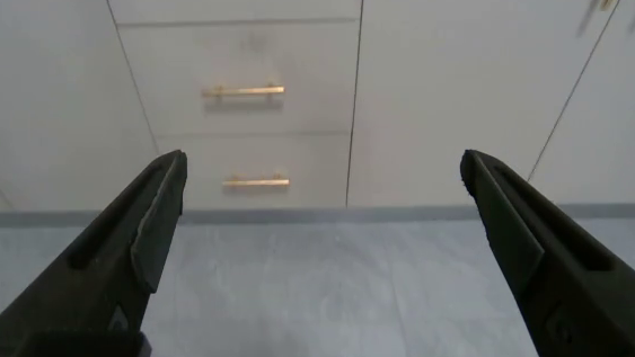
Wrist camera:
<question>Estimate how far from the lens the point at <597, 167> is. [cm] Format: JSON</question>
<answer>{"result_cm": 88.9}</answer>
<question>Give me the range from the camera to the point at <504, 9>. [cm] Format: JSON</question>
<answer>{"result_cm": 60.8}</answer>
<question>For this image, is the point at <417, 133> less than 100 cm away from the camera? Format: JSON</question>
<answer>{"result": true}</answer>
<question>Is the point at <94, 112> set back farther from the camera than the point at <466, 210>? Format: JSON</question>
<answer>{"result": false}</answer>
